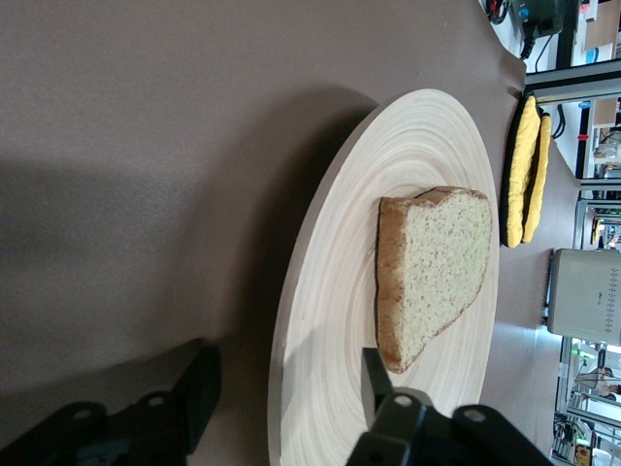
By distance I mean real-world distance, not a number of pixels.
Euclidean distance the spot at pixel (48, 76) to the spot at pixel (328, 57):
149 mm
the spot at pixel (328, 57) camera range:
219 mm
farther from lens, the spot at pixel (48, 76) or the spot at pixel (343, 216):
the spot at pixel (343, 216)
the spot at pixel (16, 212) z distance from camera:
111 mm
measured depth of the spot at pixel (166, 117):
144 mm
